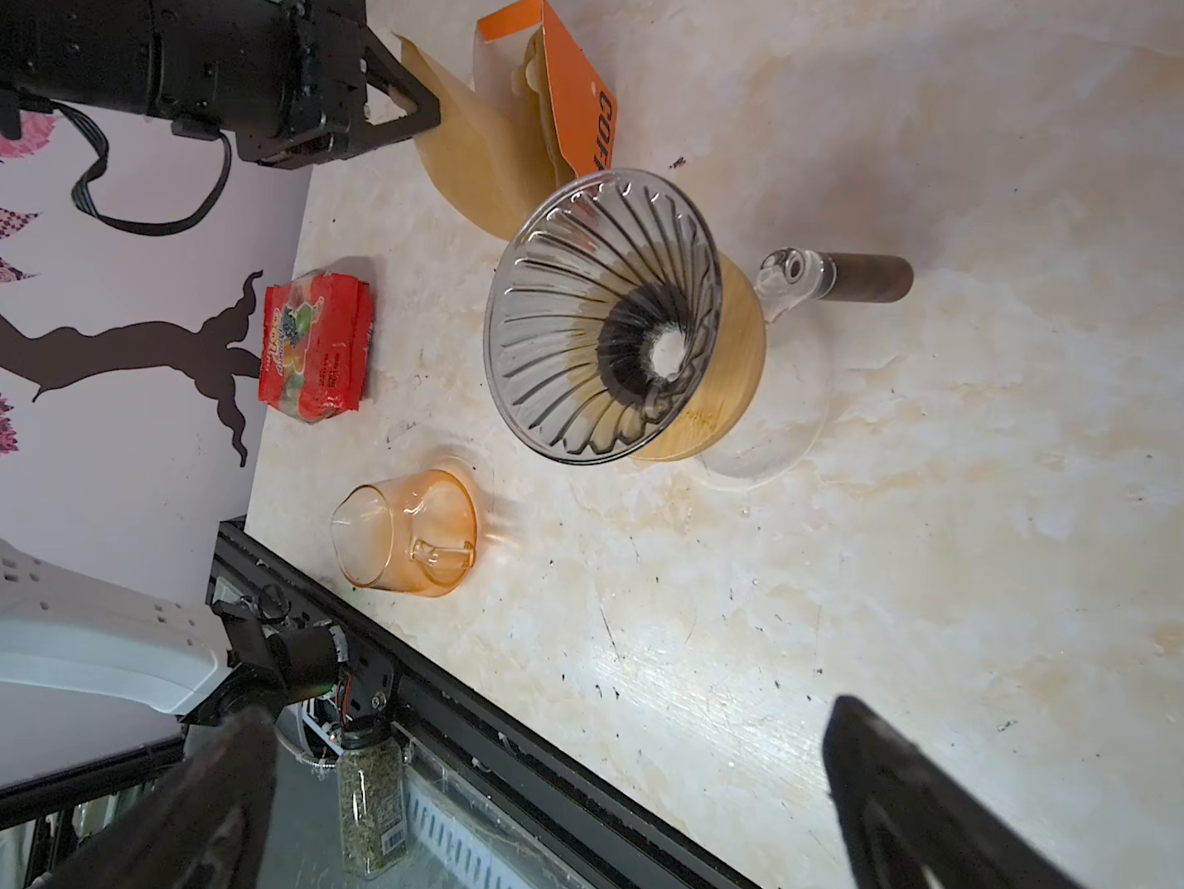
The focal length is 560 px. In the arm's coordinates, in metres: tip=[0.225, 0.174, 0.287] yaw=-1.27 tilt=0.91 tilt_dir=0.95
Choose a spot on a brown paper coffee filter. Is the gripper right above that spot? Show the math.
Brown paper coffee filter: pixel (484, 153)
Spot straight below the gripper: (844, 599)
Offset right in the picture: about -0.160 m
Offset up in the picture: about 0.258 m
Picture right, in the arm's axes = (cos(yaw), sin(yaw)) = (cos(-1.27), sin(-1.27)) = (0.296, -0.955)
Picture up, in the arm's axes = (-sin(yaw), cos(yaw)) = (0.955, 0.296)
Move = offset right * picture right + offset up * picture up = -0.160 * (0.296, -0.955) + 0.258 * (0.955, 0.296) = (0.199, 0.229) m
Goal = tip + move = (0.225, 0.174) + (0.199, 0.229) = (0.424, 0.403) m
Distance to move = sqrt(0.199^2 + 0.229^2) = 0.303 m
Lined up (within 0.02 m)? 0.303 >= 0.02, so no
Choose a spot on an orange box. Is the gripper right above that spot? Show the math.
Orange box: pixel (583, 104)
Spot straight below the gripper: (844, 599)
Offset right in the picture: about -0.125 m
Offset up in the picture: about 0.316 m
Picture right, in the arm's axes = (cos(yaw), sin(yaw)) = (cos(-1.27), sin(-1.27)) = (0.296, -0.955)
Picture up, in the arm's axes = (-sin(yaw), cos(yaw)) = (0.955, 0.296)
Move = offset right * picture right + offset up * picture up = -0.125 * (0.296, -0.955) + 0.316 * (0.955, 0.296) = (0.265, 0.213) m
Goal = tip + move = (0.225, 0.174) + (0.265, 0.213) = (0.490, 0.387) m
Distance to move = sqrt(0.265^2 + 0.213^2) = 0.340 m
Lined up (within 0.02 m)? 0.340 >= 0.02, so no
